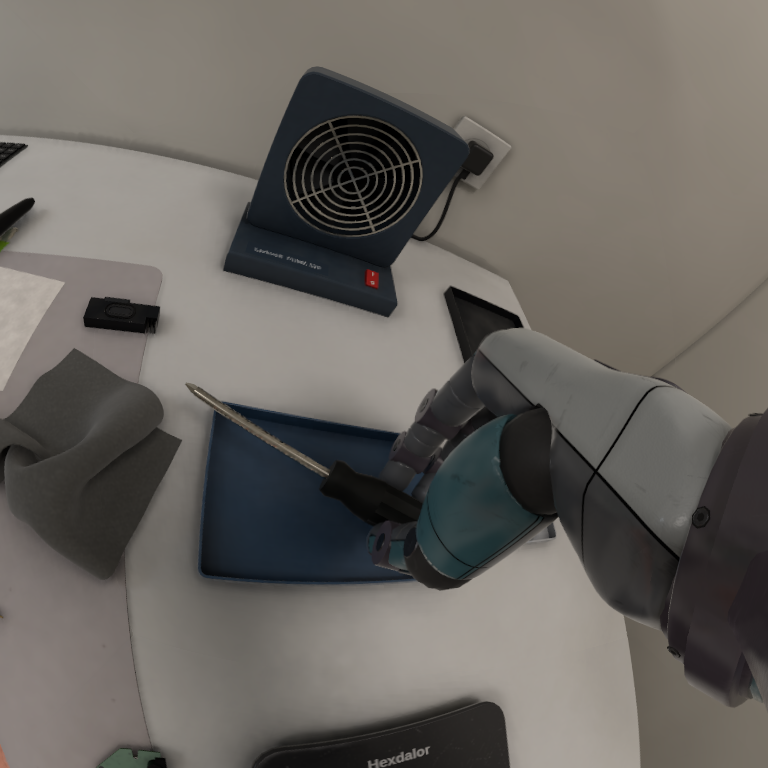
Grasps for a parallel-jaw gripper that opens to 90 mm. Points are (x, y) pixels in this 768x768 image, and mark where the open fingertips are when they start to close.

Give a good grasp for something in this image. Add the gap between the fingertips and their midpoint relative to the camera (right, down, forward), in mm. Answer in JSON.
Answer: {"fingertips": [[115, 341], [129, 295]], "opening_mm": 46, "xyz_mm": [-192, -49, 222]}

